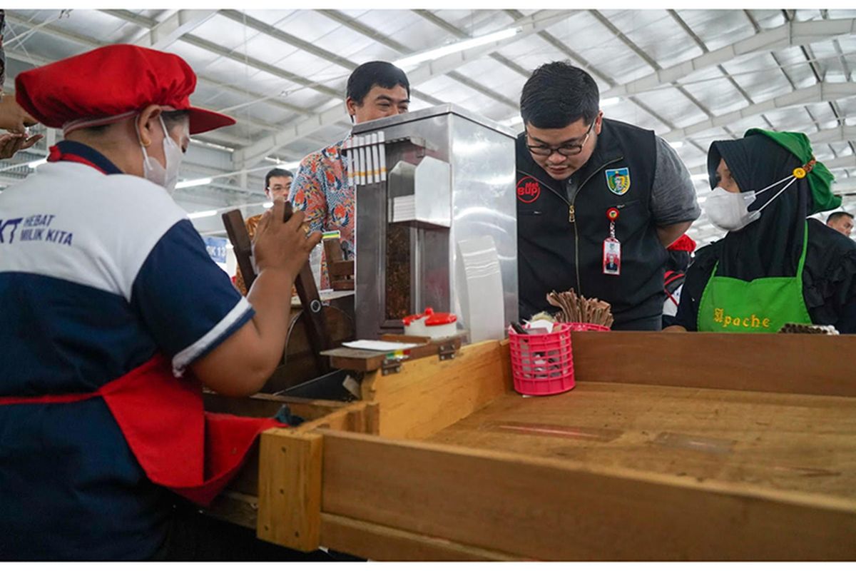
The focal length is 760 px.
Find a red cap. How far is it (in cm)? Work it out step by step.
Position in the image: (110, 88)
Edges: (14, 86), (234, 119)
Apparent size = √((234 - 14)² + (119 - 86)²) = 222 px
True size ≈ 30.9 cm
Depth = focal length × true size / apparent size = 760 × 30.9 / 222 = 105.8 cm
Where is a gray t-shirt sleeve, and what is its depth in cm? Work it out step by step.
Position in the image: (672, 188)
Edges: (663, 138), (677, 223)
Apparent size = √((677 - 663)² + (223 - 138)²) = 86 px
True size ≈ 19.8 cm
Depth = focal length × true size / apparent size = 760 × 19.8 / 86 = 175.0 cm
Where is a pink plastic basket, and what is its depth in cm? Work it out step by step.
Position in the image: (545, 359)
Edges: (514, 385), (593, 323)
Apparent size = √((593 - 514)² + (385 - 323)²) = 100 px
True size ≈ 17.4 cm
Depth = focal length × true size / apparent size = 760 × 17.4 / 100 = 132.2 cm
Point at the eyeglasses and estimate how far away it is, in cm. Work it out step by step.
Position in the image: (561, 148)
Edges: (529, 151), (587, 140)
Apparent size = √((587 - 529)² + (151 - 140)²) = 59 px
True size ≈ 13.2 cm
Depth = focal length × true size / apparent size = 760 × 13.2 / 59 = 170.0 cm
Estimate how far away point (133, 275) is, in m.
0.987
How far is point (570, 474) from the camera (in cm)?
83.8
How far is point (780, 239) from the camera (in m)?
1.751
